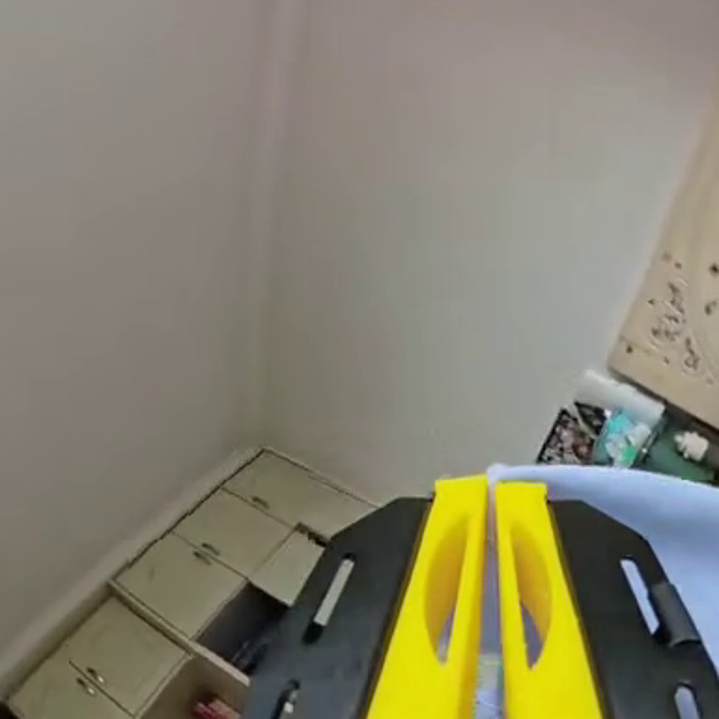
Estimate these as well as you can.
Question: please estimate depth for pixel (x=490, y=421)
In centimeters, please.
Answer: 239.0 centimeters

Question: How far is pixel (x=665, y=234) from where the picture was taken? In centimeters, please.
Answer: 161.6 centimeters

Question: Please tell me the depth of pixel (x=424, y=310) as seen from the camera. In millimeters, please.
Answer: 2315 millimeters

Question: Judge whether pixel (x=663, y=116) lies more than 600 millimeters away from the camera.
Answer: Yes

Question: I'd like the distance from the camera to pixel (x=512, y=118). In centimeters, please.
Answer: 176.3 centimeters

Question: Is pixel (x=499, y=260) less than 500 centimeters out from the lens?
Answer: Yes

